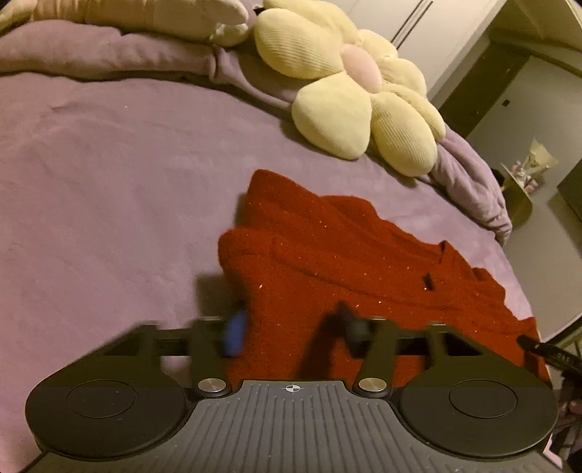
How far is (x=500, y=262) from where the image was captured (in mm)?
565

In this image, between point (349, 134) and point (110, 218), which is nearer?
point (110, 218)

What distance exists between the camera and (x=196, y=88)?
38.6 cm

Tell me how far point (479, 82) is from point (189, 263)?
12.814 feet

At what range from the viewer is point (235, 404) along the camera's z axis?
55 mm

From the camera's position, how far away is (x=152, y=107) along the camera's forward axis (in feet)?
0.986

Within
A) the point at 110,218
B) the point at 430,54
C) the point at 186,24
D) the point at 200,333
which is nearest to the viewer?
the point at 200,333

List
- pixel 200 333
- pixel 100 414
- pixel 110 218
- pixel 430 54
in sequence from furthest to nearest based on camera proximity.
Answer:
pixel 430 54
pixel 110 218
pixel 200 333
pixel 100 414

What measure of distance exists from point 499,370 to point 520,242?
7.817ft

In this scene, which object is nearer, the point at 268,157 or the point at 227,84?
the point at 268,157

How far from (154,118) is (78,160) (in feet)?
0.409

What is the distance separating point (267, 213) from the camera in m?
0.213

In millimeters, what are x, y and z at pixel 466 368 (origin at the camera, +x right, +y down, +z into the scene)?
(50, 37, 60)

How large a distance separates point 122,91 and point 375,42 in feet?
2.097

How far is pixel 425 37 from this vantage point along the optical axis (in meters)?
1.378

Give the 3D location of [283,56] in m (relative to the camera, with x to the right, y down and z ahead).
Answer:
(-0.014, -0.313, 0.386)

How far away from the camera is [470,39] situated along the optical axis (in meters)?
1.292

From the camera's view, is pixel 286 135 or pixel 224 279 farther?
pixel 286 135

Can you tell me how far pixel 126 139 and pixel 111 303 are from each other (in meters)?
0.191

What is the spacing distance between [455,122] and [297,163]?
3.430 meters

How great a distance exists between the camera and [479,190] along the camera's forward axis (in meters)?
0.605

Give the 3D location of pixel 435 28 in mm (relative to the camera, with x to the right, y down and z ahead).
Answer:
(1038, -1537, 1303)

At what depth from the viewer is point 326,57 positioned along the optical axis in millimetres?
426
